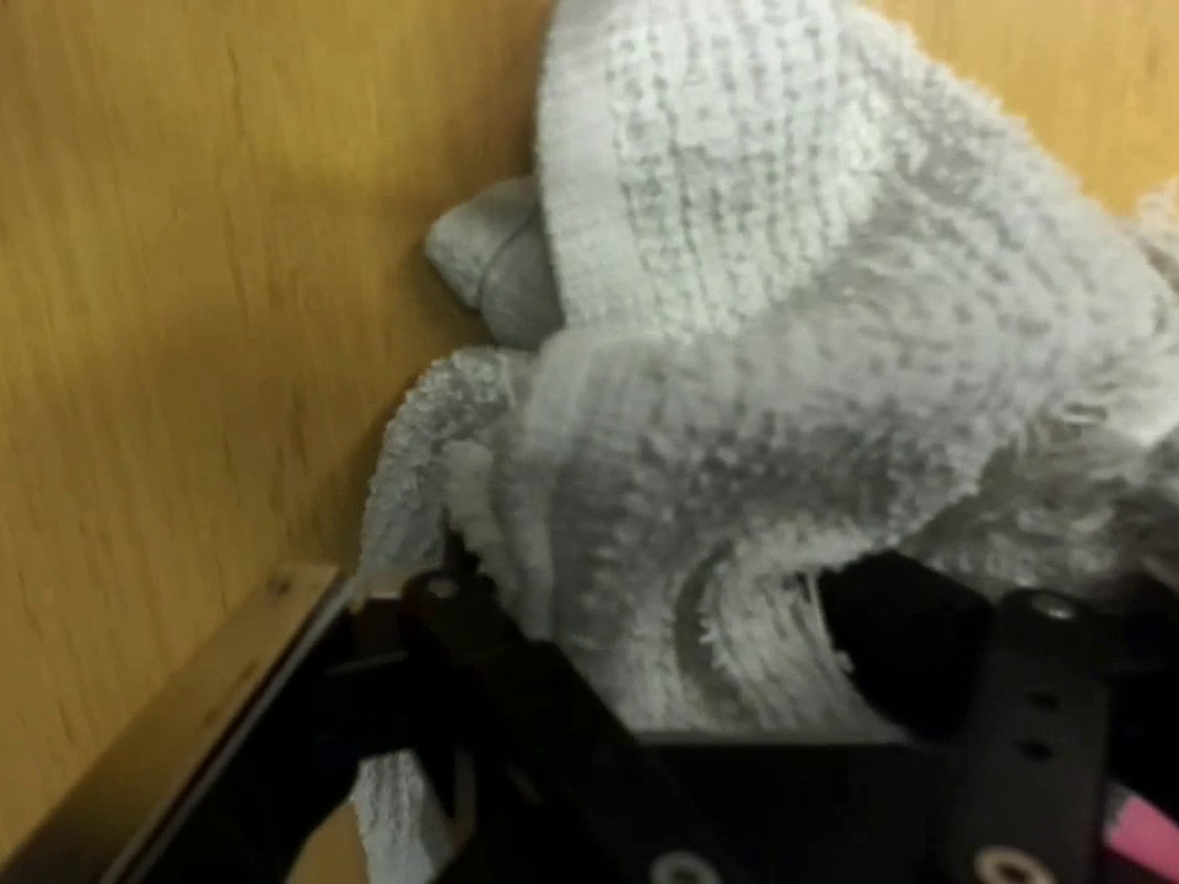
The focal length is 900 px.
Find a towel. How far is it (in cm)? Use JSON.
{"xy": [848, 354], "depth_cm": 11.9}
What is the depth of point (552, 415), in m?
0.129
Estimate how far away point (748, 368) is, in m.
0.121
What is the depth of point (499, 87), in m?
0.165
